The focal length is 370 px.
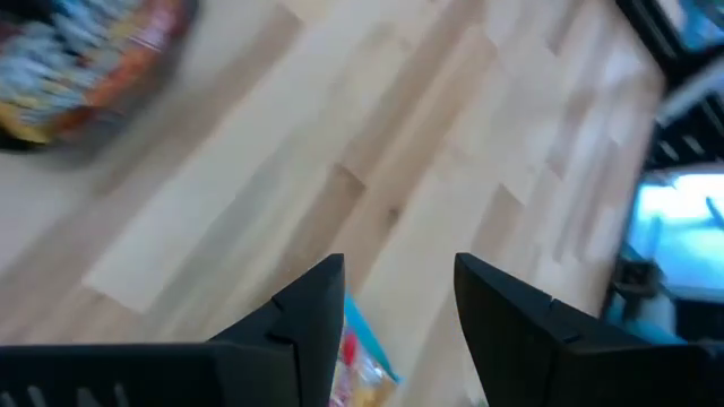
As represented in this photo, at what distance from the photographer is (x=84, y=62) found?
0.193 metres

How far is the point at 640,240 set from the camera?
53.4 centimetres

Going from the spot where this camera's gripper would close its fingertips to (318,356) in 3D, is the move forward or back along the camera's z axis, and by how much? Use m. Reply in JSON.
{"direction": "back", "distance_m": 0.037}

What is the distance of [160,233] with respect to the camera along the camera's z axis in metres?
0.260

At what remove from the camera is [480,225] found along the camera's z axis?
413mm

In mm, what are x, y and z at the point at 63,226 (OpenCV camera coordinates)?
(-194, 12, 233)

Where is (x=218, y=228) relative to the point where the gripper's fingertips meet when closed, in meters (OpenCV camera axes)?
(-0.122, -0.003, 0.170)

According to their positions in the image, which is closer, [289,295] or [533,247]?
[289,295]

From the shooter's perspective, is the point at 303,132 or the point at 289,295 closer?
the point at 289,295

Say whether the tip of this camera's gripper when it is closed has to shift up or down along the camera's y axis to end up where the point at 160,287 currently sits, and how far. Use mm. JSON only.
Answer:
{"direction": "down", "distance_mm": 37}

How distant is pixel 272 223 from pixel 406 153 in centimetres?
15.8

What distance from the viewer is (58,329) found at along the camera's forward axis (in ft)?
0.737

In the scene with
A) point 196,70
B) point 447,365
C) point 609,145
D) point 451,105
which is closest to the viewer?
point 196,70

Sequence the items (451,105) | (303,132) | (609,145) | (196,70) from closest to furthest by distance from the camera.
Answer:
(196,70)
(303,132)
(451,105)
(609,145)

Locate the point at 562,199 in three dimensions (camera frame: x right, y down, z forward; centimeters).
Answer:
(27.0, -1.1, 49.8)

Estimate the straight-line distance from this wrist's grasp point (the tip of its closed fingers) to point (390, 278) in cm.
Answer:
24.2

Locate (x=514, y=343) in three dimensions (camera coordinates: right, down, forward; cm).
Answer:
(2.9, 2.7, 7.2)

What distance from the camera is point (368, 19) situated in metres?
0.381

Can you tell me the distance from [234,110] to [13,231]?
0.163 meters

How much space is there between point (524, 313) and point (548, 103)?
0.533 metres

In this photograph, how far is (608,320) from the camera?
0.475 metres

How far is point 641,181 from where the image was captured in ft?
2.012

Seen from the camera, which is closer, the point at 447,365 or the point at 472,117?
the point at 447,365

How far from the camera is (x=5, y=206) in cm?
22.1

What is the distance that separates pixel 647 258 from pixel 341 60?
49.1 cm

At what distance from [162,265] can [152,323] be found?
40 millimetres

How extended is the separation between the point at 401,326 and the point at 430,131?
205 millimetres
